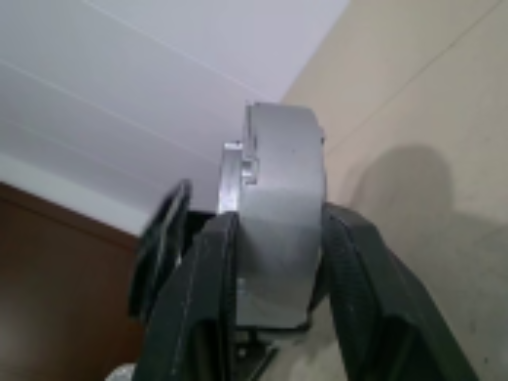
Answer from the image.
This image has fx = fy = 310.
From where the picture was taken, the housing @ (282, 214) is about 9 cm away.
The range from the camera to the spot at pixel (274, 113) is 12 cm.
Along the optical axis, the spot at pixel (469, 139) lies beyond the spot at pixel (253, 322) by 6 cm.
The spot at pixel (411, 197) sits 20 cm from the camera.
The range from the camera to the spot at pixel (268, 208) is 9 cm.
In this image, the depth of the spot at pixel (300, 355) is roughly 23 cm.
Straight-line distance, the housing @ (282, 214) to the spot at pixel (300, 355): 18 cm.
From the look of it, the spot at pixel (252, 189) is 10 cm from the camera.
